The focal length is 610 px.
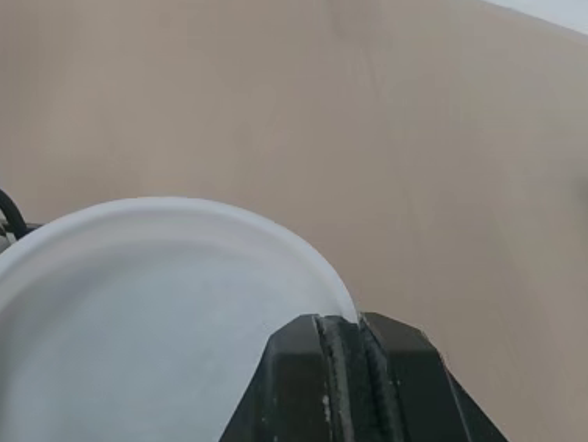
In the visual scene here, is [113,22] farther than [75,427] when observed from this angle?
Yes

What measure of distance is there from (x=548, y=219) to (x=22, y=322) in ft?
1.379

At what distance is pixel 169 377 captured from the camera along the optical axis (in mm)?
100

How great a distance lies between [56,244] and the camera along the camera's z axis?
96 millimetres

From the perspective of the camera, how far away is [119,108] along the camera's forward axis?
369mm

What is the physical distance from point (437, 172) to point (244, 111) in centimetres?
14.1

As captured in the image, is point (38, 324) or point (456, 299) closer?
point (38, 324)

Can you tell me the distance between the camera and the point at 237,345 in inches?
4.07

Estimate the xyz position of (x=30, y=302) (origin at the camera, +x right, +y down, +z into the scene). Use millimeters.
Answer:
(-41, 13, 95)

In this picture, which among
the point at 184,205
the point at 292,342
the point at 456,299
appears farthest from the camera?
the point at 456,299

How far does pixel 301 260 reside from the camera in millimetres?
105

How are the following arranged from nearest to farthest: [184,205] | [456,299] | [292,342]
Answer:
1. [292,342]
2. [184,205]
3. [456,299]

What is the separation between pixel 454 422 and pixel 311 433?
0.016 metres

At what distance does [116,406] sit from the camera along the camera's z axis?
9.6cm

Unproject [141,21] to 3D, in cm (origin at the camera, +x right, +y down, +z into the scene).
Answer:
(-10.6, -13.7, 43.6)

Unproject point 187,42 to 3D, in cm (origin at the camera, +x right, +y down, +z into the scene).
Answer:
(-7.4, -12.2, 43.6)

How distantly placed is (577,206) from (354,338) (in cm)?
44.3

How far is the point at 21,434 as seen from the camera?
0.088 m

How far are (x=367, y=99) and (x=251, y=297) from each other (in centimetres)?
38.0

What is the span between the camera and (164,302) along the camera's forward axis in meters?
0.104

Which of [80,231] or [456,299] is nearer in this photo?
[80,231]

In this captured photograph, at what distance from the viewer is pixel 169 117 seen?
1.240 ft

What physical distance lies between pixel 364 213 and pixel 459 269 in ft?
0.222
